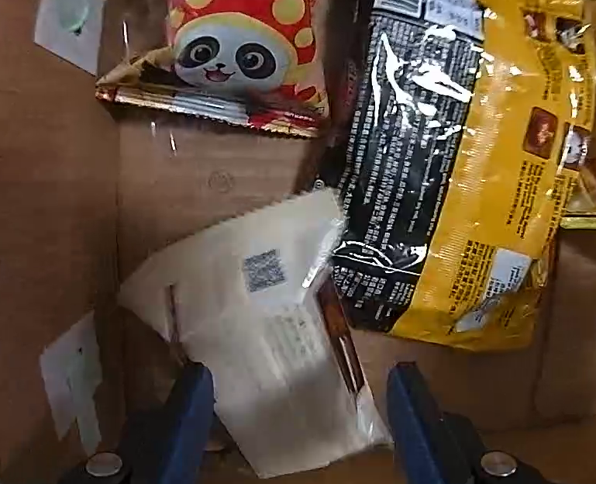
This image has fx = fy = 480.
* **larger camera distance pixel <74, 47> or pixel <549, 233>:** Pixel <549, 233>
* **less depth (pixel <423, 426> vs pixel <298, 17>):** Pixel <423, 426>
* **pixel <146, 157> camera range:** 17.5 centimetres
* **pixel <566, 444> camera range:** 19.2 centimetres
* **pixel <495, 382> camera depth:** 20.4 centimetres
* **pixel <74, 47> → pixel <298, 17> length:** 7.1 centimetres
